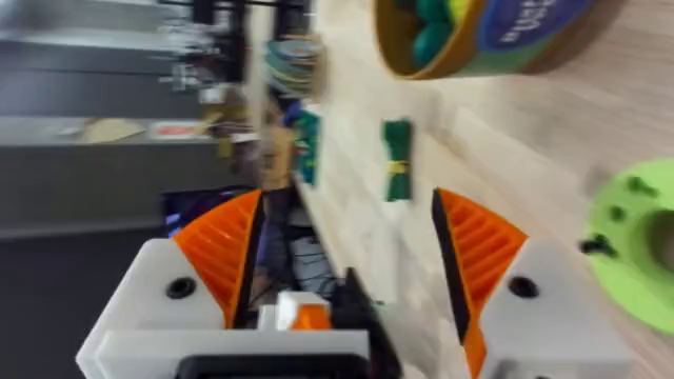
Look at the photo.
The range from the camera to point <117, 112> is 3.55 meters.
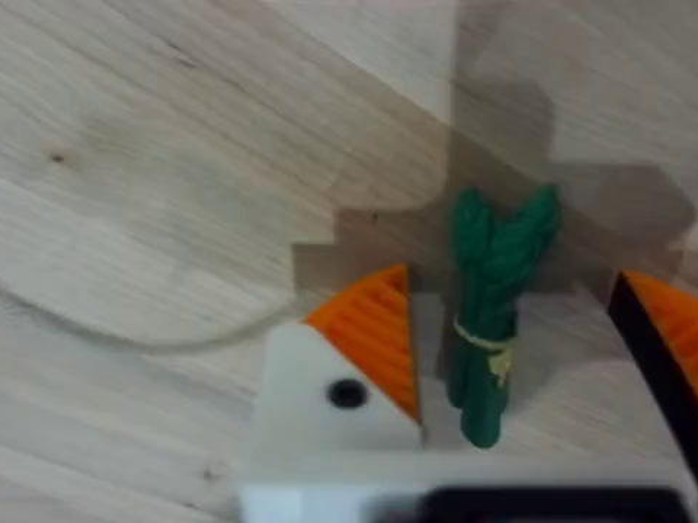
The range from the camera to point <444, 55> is 0.15 meters.
